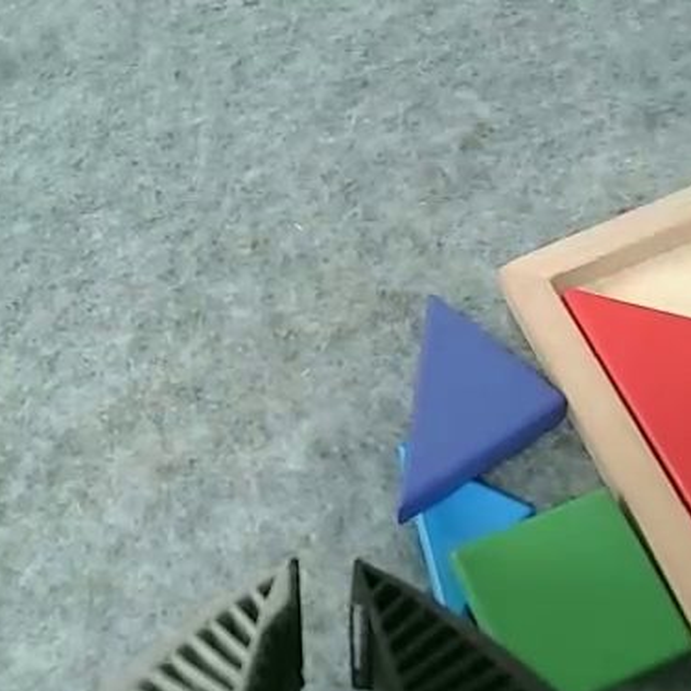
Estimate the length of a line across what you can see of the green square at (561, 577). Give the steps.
Physical span ~ 3.6 cm
Edges: (534, 515), (609, 685)
Span in pixels = sqrt((609 - 534)**2 + (685 - 515)**2) = 186 px
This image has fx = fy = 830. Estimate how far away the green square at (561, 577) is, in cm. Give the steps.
Depth = focal length * physical span / span in pixels = 830 * 3.6 / 186 = 16.1 cm
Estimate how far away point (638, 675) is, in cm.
15.4
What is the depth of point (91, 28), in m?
0.323
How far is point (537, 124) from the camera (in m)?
0.243
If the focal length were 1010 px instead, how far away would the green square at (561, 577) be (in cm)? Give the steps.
Depth = focal length * physical span / span in pixels = 1010 * 3.6 / 186 = 19.5 cm
